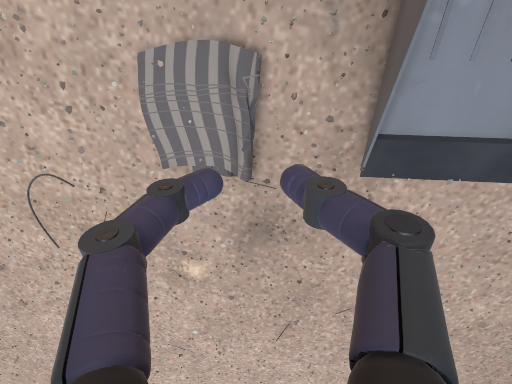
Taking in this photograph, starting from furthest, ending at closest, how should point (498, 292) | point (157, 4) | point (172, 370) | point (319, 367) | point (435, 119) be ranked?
1. point (172, 370)
2. point (319, 367)
3. point (498, 292)
4. point (435, 119)
5. point (157, 4)

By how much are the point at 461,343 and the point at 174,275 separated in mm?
438

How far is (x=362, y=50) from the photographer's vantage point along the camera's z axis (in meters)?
0.207

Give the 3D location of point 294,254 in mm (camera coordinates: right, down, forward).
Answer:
(47, 77, 326)

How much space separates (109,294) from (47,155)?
0.282m

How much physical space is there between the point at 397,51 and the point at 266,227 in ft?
0.670

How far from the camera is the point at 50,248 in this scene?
349 mm

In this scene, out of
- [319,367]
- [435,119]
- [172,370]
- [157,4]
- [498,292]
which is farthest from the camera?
[172,370]

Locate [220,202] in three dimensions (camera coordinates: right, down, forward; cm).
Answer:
(-3.9, 1.2, 29.2)

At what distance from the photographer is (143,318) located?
68mm

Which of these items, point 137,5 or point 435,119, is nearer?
point 137,5

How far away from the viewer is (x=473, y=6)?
0.186 metres

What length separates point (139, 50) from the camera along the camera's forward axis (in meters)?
0.217

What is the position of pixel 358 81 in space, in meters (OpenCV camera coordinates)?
(0.085, -0.091, 0.219)

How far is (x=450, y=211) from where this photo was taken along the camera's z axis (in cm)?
27.9

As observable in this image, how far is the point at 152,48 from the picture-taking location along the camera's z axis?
214 millimetres

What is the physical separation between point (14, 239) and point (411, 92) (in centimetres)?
48.2

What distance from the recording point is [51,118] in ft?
0.831

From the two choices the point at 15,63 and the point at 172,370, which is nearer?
the point at 15,63

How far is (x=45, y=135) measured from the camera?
26.3cm

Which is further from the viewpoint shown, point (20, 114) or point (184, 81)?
point (20, 114)

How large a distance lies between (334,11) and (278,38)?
0.143 ft

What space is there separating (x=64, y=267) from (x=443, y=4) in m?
0.497
